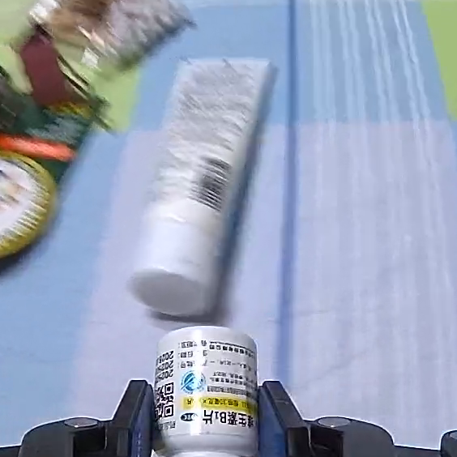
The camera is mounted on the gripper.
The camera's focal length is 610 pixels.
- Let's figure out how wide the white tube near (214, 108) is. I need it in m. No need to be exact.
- 0.03 m
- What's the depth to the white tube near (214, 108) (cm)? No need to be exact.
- 26 cm
